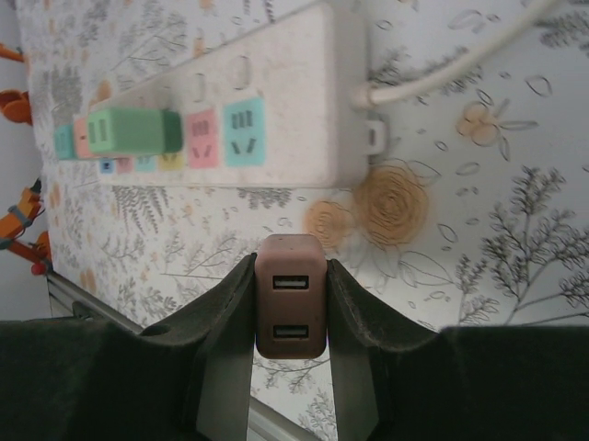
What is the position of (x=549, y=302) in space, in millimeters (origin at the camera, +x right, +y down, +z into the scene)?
(93, 31, 131)

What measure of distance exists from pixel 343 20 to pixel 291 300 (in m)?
0.116

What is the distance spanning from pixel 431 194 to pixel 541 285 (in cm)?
5.4

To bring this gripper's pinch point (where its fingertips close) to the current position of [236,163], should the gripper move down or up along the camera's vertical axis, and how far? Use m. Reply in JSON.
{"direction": "up", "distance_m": 0.049}

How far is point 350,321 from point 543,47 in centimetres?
11.7

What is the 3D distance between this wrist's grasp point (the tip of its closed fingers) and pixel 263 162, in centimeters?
6.1

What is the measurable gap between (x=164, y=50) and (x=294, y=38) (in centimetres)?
18.6

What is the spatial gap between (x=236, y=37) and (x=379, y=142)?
13.2cm

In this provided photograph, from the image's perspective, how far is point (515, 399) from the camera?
0.100 feet

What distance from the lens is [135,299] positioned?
1.351ft

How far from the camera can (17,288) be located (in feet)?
2.322

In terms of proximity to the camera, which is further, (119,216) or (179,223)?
(119,216)

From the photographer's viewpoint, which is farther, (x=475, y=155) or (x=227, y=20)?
(x=227, y=20)

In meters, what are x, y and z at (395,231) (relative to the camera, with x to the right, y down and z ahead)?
(0.047, 0.006, 0.171)

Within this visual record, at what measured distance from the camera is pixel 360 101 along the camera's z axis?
0.153 m

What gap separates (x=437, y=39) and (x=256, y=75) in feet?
0.276

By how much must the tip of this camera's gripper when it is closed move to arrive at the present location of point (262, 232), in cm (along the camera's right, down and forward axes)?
(-2.0, -1.0, 9.0)

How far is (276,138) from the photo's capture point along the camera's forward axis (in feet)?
0.574

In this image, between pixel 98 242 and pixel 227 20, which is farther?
pixel 98 242

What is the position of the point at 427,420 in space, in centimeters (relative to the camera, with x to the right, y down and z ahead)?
(1.1, 1.7, 3.0)

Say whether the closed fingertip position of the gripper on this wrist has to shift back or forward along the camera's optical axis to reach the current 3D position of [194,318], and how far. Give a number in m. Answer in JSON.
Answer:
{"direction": "back", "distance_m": 0.065}

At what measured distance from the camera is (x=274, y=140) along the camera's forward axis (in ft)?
0.578

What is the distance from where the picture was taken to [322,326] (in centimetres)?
7.9

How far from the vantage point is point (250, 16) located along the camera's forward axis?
22.1cm

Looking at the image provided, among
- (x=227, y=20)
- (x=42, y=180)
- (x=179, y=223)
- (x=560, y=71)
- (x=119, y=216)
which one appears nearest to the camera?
(x=560, y=71)

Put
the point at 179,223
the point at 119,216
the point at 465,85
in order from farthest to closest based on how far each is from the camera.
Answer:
the point at 119,216, the point at 179,223, the point at 465,85

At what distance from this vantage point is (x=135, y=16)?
1.067 ft
